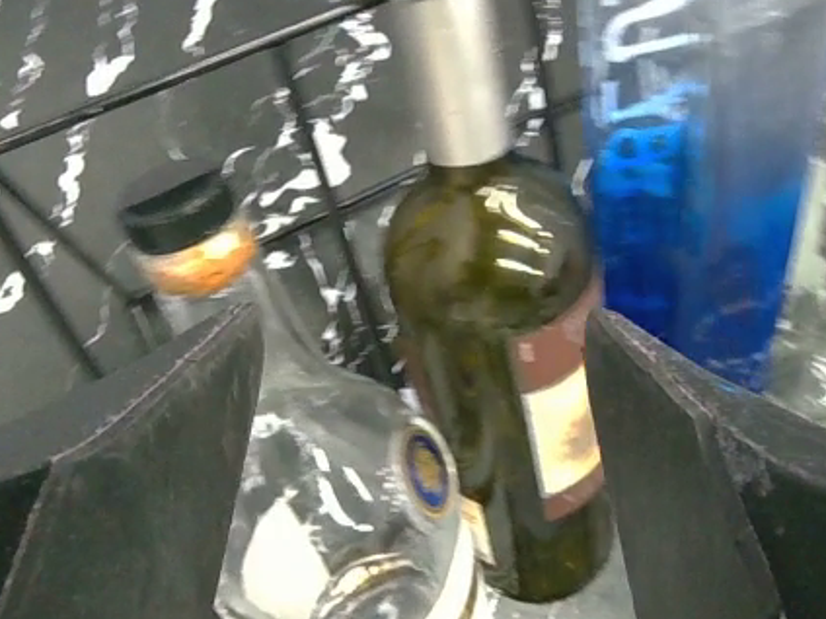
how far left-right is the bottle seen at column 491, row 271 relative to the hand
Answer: Right 20mm.
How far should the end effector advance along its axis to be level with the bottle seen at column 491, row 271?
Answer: 59mm.
